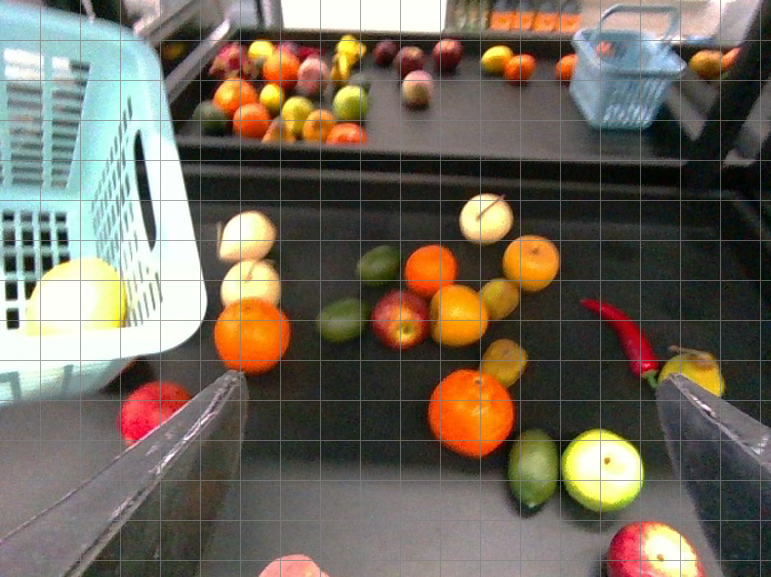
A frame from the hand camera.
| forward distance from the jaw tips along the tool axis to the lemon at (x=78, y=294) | 24.0 centimeters |
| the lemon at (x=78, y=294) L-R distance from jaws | left 25.3 centimeters |
